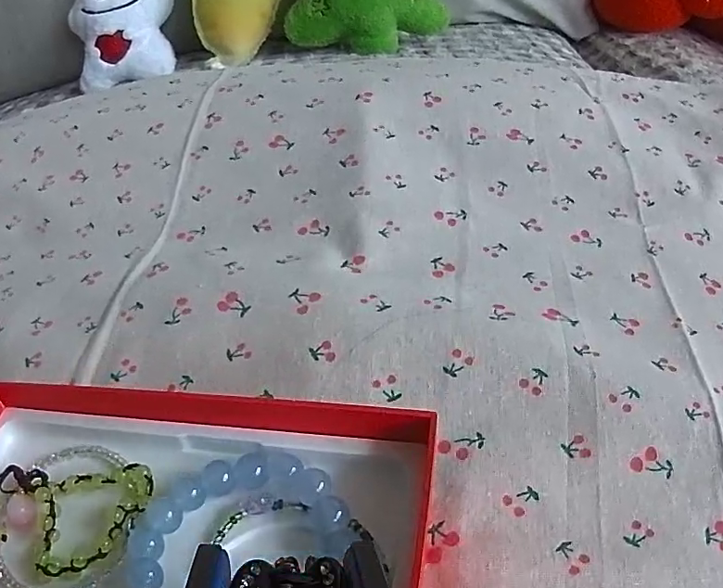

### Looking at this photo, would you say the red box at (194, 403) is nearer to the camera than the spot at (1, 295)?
Yep.

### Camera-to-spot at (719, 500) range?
Around 0.184 metres.

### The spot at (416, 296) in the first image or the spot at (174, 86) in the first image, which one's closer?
Closer: the spot at (416, 296) in the first image

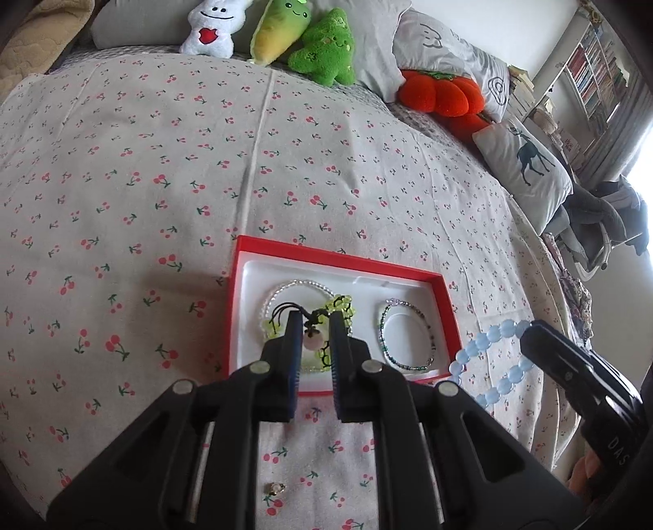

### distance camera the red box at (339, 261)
0.176 metres from the camera.

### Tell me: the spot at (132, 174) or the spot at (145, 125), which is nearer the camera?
It's the spot at (132, 174).

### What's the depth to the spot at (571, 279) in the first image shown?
The depth is 0.289 metres.

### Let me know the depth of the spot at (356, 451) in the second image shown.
Around 0.147 metres.

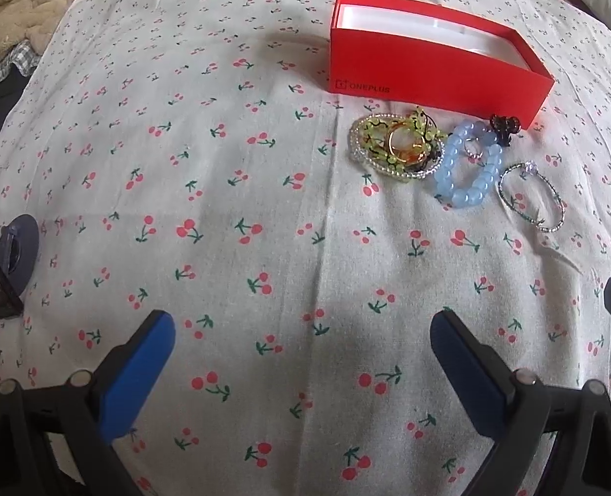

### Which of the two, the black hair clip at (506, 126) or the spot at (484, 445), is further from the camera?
The farther one is the black hair clip at (506, 126).

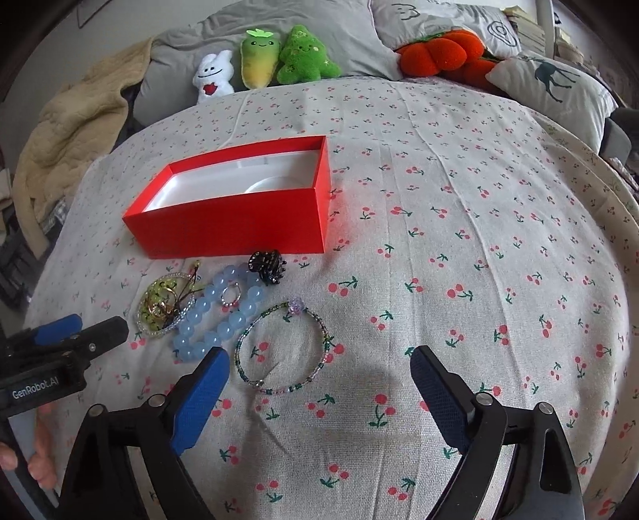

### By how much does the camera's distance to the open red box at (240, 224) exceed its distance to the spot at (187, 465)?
The open red box at (240, 224) is 0.068 metres farther back.

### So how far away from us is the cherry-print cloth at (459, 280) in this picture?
About 0.149 metres.

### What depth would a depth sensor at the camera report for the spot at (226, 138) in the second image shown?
0.260 metres.

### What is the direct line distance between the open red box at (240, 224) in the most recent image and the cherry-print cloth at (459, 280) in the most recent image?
Best guess: 0.157 metres.

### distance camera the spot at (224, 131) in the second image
Depth: 0.260 metres.

